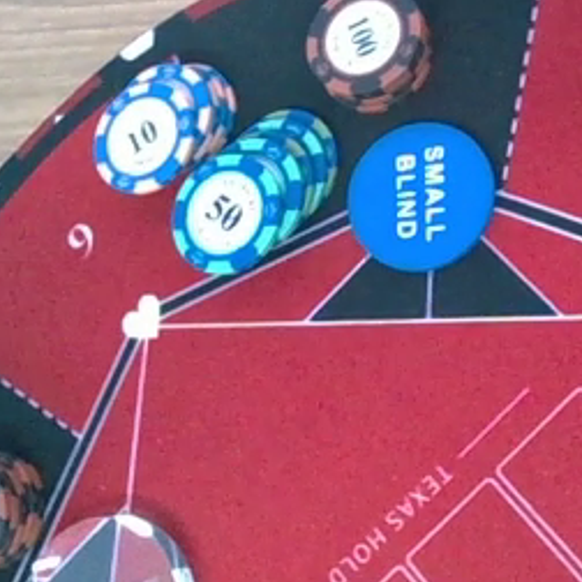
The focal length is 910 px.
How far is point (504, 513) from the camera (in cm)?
25.8
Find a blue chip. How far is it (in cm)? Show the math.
Position in the image: (419, 204)
Edge pixels: (354, 231), (488, 164)
Apparent size = √((488 - 354)² + (231 - 164)²) = 150 px
True size ≈ 4.8 cm
Distance = focal length · true size / apparent size = 910 · 4.8 / 150 = 29.1 cm
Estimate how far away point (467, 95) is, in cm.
29.2
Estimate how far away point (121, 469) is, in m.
0.304
